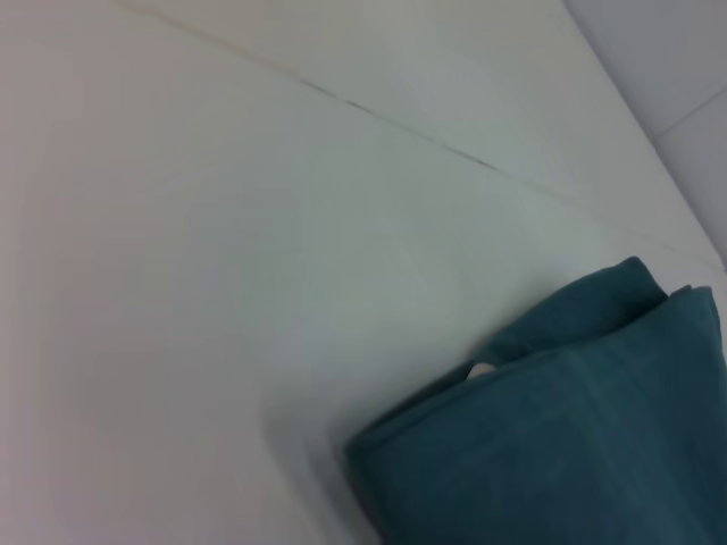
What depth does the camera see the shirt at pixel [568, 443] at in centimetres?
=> Estimated at 23.8 cm.
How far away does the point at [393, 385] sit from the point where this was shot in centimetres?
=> Approximately 25.9 cm.
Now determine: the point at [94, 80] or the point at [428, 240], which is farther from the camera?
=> The point at [428, 240] sits farther back.
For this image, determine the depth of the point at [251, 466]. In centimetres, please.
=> Somewhere near 19.6 cm.
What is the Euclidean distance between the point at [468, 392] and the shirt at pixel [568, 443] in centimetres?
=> Looks like 3.8 cm.
